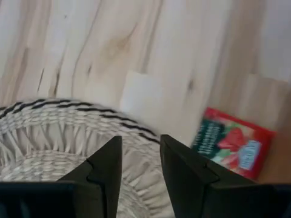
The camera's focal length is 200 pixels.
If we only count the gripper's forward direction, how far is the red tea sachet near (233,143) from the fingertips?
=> About 0.087 metres
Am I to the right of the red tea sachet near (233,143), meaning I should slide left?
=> No
